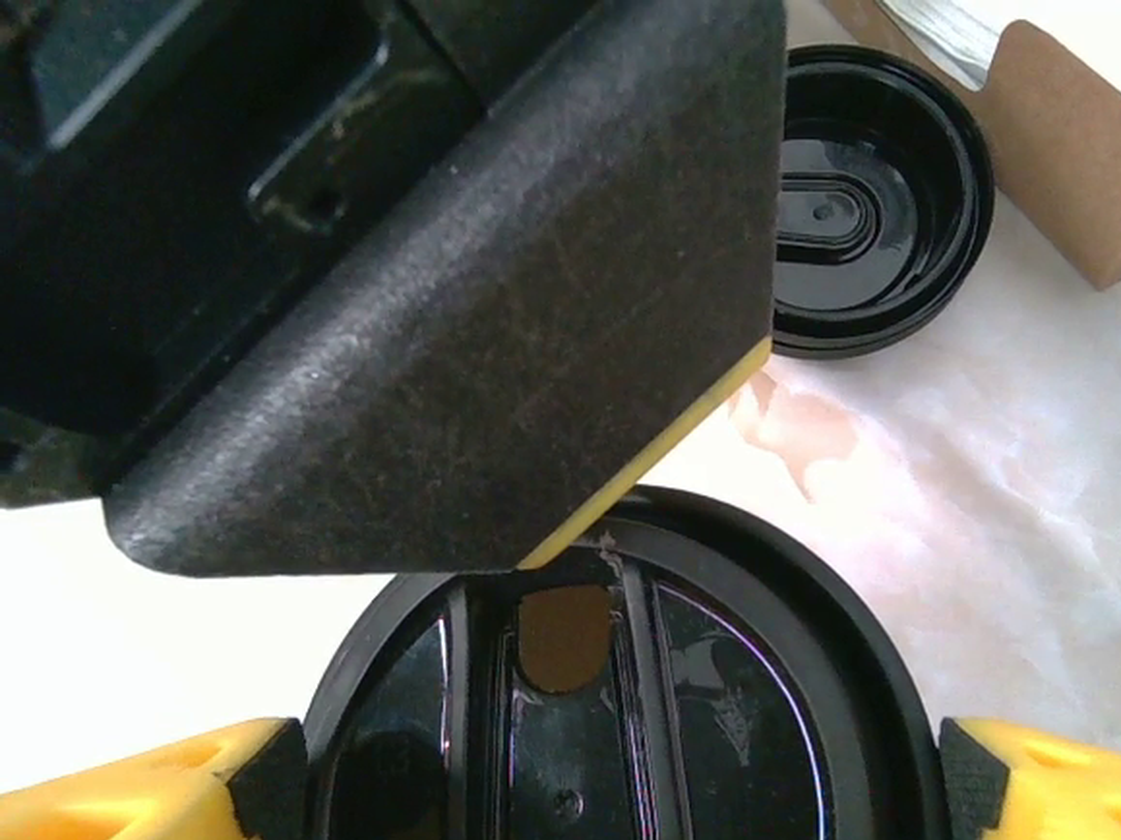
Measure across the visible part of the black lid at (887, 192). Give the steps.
Actual size ≈ 8.5 cm
Edges: (878, 348), (895, 58)
Size in pixels = √((895 - 878)² + (348 - 58)²) = 290 px
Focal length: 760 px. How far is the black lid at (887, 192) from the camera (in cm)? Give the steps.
Depth = focal length × actual size / size in pixels = 760 × 8.5 / 290 = 22.3 cm
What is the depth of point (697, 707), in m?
0.100
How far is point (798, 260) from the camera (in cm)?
22.9
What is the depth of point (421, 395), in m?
0.056
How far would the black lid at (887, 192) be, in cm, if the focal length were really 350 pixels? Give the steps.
Depth = focal length × actual size / size in pixels = 350 × 8.5 / 290 = 10.3 cm
